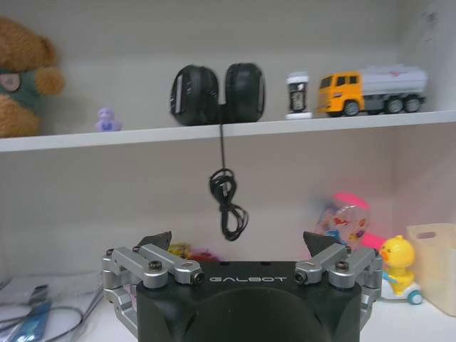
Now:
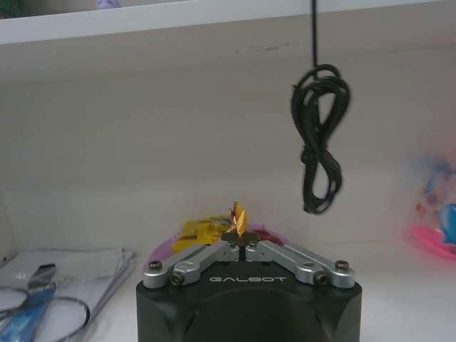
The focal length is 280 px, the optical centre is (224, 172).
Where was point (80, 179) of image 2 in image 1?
[69, 217]
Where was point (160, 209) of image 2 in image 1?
[132, 239]
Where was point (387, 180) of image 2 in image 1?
[296, 214]
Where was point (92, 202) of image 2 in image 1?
[78, 235]
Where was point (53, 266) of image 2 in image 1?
[47, 286]
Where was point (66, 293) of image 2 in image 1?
[64, 303]
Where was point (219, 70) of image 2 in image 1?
[177, 140]
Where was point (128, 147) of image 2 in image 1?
[109, 192]
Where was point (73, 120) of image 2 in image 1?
[66, 173]
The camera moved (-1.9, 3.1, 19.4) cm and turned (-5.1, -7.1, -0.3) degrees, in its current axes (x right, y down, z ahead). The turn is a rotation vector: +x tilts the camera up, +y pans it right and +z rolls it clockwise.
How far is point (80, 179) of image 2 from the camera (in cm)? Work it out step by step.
Same point in image 1: (69, 217)
Lens distortion: small
Without the rotation = (69, 217) rotated by (5.1, 7.1, 0.3) degrees = (113, 189)
Parallax in x = 113 - 80 = 33 px
Pixels from centre = 113 - 224 = -111 px
Depth = (focal length * move right - pixels from centre * move ahead) / parallax = (280 * (-1.9) - (-111) * 19.4) / 33 = (-532 - (-2153.4)) / 33 = 1621.4 / 33 = 49.1 cm
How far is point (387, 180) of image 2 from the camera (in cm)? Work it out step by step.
Same point in image 1: (296, 214)
Lens distortion: small
Without the rotation = (296, 214) rotated by (5.1, 7.1, 0.3) degrees = (333, 190)
Parallax in x = 333 - 387 = -54 px
Pixels from centre = 333 - 224 = 109 px
Depth = (focal length * move right - pixels from centre * move ahead) / parallax = (280 * (-1.9) - 109 * 19.4) / (-54) = (-532 - 2114.6) / (-54) = -2646.6 / (-54) = 49.0 cm
